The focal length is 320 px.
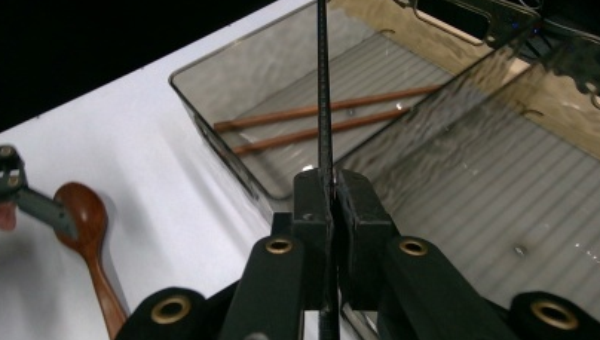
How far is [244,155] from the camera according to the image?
0.977 ft

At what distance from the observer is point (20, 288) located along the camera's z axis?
24.7 centimetres

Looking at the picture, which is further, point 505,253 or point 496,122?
point 496,122

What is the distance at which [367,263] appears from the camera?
0.07 m

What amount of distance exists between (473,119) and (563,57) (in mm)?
109

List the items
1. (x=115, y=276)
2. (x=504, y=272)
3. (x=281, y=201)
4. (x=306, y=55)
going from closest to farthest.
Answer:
1. (x=281, y=201)
2. (x=504, y=272)
3. (x=115, y=276)
4. (x=306, y=55)

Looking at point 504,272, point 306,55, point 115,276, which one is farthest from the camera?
point 306,55

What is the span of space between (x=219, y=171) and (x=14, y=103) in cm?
33.2

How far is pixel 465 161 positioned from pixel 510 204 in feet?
0.15

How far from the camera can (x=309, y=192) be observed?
8.7 cm

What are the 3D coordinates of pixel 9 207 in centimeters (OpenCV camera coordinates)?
(-19.8, 2.5, 21.5)

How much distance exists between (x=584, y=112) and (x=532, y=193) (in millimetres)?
82

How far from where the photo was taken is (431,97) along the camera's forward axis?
0.21 m

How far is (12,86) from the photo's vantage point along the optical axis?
40.4cm

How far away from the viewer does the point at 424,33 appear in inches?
13.62

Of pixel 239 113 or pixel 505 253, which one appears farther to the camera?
pixel 239 113

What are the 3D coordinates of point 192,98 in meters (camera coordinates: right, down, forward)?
(-0.094, -0.062, 0.280)

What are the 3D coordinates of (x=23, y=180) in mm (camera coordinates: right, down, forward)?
(-183, 7, 208)

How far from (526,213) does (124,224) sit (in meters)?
0.32

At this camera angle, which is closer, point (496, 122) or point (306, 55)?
point (496, 122)

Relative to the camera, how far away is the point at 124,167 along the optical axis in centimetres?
30.7

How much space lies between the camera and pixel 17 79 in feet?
1.32

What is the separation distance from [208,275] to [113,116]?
22.2cm
